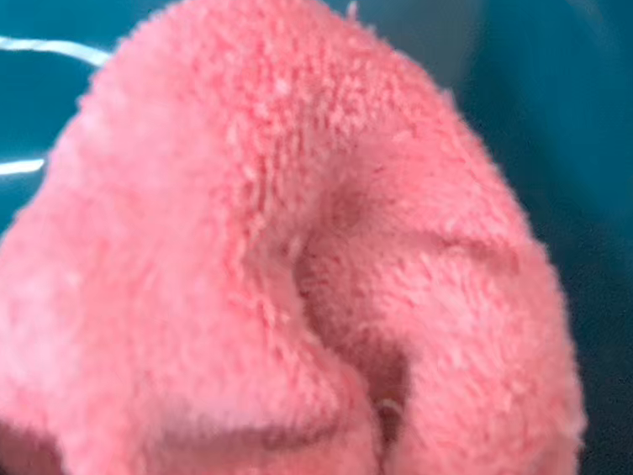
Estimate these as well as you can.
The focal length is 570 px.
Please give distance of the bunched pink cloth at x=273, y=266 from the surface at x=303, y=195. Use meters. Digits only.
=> 0.010
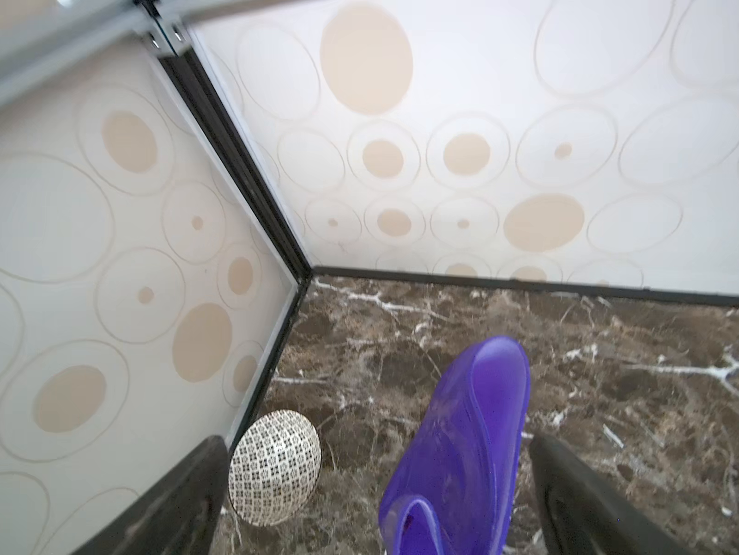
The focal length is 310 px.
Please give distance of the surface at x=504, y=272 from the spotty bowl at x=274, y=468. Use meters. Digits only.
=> 0.444
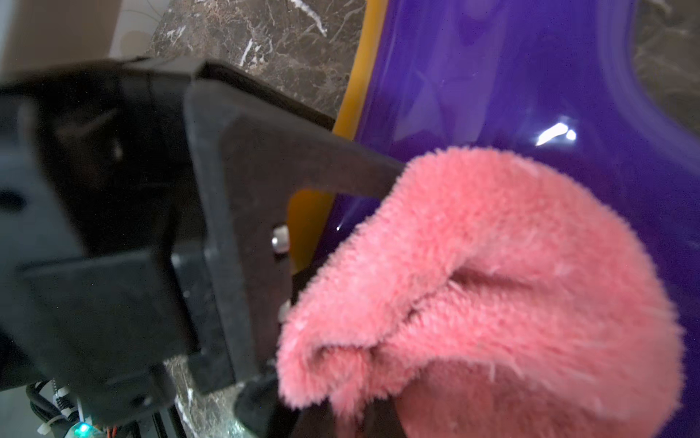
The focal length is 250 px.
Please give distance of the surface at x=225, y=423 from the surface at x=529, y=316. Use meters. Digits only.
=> 0.200
